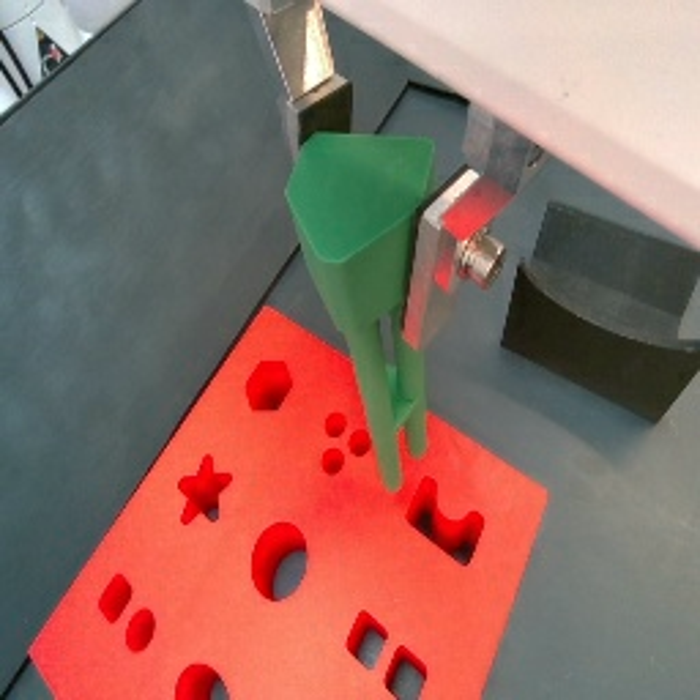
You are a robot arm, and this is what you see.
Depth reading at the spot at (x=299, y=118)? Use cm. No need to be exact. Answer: 13
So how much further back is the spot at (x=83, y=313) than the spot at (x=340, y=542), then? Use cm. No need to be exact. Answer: 7
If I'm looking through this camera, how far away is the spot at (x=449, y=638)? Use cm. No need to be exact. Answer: 23
